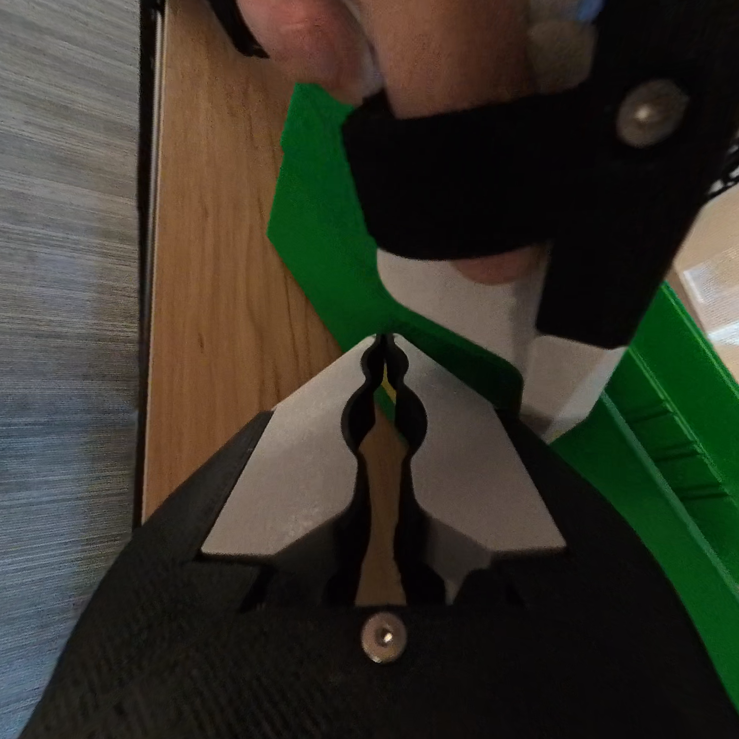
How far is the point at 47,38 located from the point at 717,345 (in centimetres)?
237.0

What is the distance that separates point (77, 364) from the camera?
3.859ft

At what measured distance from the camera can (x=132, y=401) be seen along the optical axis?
1204 millimetres

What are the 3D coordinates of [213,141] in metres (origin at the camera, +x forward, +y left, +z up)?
(0.202, 0.080, 0.117)

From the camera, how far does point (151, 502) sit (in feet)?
0.427

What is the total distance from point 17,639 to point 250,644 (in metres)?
1.297

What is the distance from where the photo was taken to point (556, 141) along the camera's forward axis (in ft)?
0.158

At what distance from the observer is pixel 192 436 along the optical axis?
144 mm

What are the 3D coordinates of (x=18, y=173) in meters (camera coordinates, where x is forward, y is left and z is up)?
(1.313, 1.137, 0.639)

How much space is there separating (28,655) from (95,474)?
406 mm

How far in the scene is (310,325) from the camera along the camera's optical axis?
18.6cm

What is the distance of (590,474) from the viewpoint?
0.359 ft

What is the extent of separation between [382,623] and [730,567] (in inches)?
8.91

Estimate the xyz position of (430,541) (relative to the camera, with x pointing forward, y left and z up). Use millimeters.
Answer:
(70, -12, -32)

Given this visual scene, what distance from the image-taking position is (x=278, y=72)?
9.77 inches

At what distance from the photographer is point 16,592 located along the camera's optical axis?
937 mm

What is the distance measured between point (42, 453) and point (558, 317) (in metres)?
1.358

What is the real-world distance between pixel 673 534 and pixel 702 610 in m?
0.025
